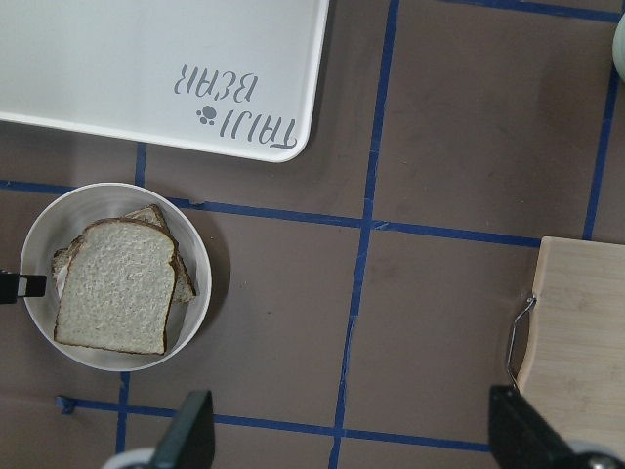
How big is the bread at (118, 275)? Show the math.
Actual size: about 13.4 cm
Edge pixels: (108, 349), (127, 219)
Apparent size = sqrt((127 - 108)^2 + (349 - 219)^2) = 131 px
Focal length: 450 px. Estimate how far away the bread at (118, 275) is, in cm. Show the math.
Depth = focal length * actual size / apparent size = 450 * 13.4 / 131 = 46.0 cm
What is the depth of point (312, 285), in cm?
49.4
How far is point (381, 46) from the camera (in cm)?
46.2
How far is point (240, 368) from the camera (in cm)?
50.7
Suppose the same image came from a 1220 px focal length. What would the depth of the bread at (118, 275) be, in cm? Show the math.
Depth = focal length * actual size / apparent size = 1220 * 13.4 / 131 = 124.8 cm
